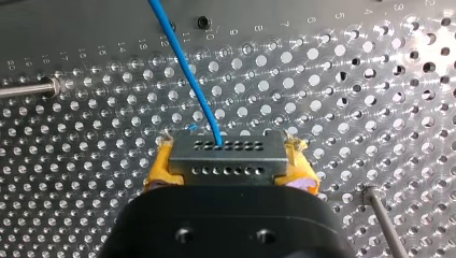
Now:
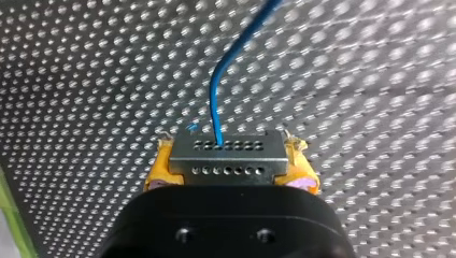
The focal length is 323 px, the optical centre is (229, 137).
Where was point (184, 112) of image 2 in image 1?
[45, 205]
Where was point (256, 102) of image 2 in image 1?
[111, 197]
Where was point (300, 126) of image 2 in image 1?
hidden
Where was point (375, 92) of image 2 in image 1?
hidden
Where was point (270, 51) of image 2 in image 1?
[119, 151]
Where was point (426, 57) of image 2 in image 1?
hidden
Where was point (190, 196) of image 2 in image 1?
on the gripper
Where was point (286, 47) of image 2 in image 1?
[133, 149]
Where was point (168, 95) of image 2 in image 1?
[29, 188]
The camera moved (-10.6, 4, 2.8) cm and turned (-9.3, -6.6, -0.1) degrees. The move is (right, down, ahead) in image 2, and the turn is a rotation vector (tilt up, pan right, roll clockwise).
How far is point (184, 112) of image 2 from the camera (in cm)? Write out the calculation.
Same point in image 1: (45, 205)
Lens distortion: small
Corrected for the turn = (45, 205) rotated by (9.3, 6.6, 0.1) degrees = (94, 149)
Shift in x = 94 − 184 = -90 px
Pixels from centre = 94 − 229 = -135 px
Depth = (focal length × move right − pixels from centre × move ahead) ÷ shift = (323 × (-10.6) − (-135) × 2.8) ÷ (-90) = (-3423.8 − (-378)) ÷ (-90) = -3045.8 ÷ (-90) = 33.8 cm
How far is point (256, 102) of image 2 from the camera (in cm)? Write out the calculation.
Same point in image 1: (111, 197)
Lens distortion: small
Corrected for the turn = (111, 197) rotated by (9.3, 6.6, 0.1) degrees = (153, 143)
Shift in x = 153 − 256 = -103 px
Pixels from centre = 153 − 229 = -76 px
Depth = (focal length × move right − pixels from centre × move ahead) ÷ shift = (323 × (-10.6) − (-76) × 2.8) ÷ (-103) = (-3423.8 − (-212.8)) ÷ (-103) = -3211 ÷ (-103) = 31.2 cm
